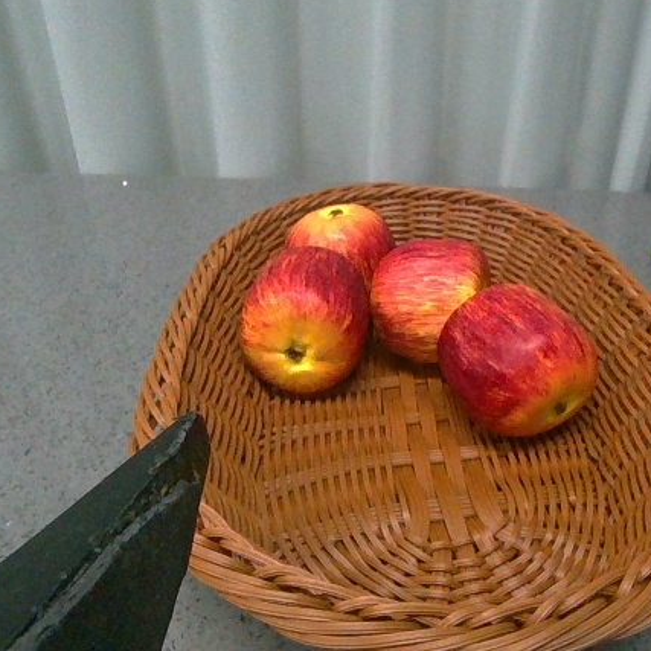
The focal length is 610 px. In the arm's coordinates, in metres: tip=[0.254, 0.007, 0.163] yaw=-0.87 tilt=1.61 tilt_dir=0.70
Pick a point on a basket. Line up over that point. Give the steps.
Basket: pixel (415, 613)
Where the gripper would land: below the picture
Error right in the picture ≈ -0.002 m
Error up in the picture ≈ 0.019 m
Picture right, in the arm's axes = (cos(yaw), sin(yaw)) = (cos(-0.87), sin(-0.87)) = (0.645, -0.764)
Picture up, in the arm's axes = (-sin(yaw), cos(yaw)) = (0.764, 0.645)
Move = error right × picture right + error up × picture up = -0.002 × (0.645, -0.764) + 0.019 × (0.764, 0.645) = (0.013, 0.014) m
Target = tip + move = (0.254, 0.007) + (0.013, 0.014) = (0.267, 0.021) m
Distance to move = √(0.013² + 0.014²) = 0.019 m
Lined up before moving (within 0.02 m)? 0.019 < 0.02, so yes
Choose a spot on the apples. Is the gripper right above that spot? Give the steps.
Apples: pixel (514, 355)
Where the gripper would land: below the picture
Error right in the picture ≈ 0.044 m
Error up in the picture ≈ 0.141 m
Picture right, in the arm's axes = (cos(yaw), sin(yaw)) = (cos(-0.87), sin(-0.87)) = (0.645, -0.764)
Picture up, in the arm's axes = (-sin(yaw), cos(yaw)) = (0.764, 0.645)
Move = error right × picture right + error up × picture up = 0.044 × (0.645, -0.764) + 0.141 × (0.764, 0.645) = (0.136, 0.057) m
Target = tip + move = (0.254, 0.007) + (0.136, 0.057) = (0.390, 0.064) m
Distance to move = √(0.136² + 0.057²) = 0.147 m
Lined up (within 0.02 m)? 0.147 ≥ 0.02, so no
